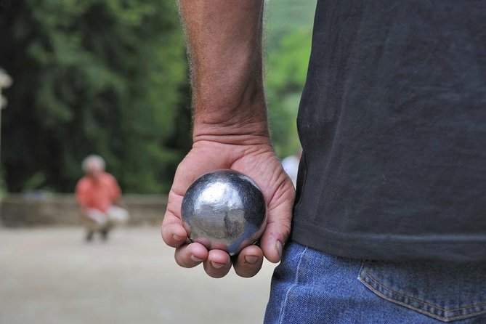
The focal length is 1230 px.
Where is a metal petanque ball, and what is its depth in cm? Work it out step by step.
Position in the image: (224, 211)
Opposite edges: (182, 200), (266, 222)
Span in the image = sqrt((266 - 182)**2 + (222 - 200)**2) = 87 px
Physical span ~ 7.4 cm
Depth = focal length * physical span / span in the image = 1230 * 7.4 / 87 = 104.6 cm
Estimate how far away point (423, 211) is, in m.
0.949
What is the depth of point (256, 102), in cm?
113.9
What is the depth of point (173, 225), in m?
1.084
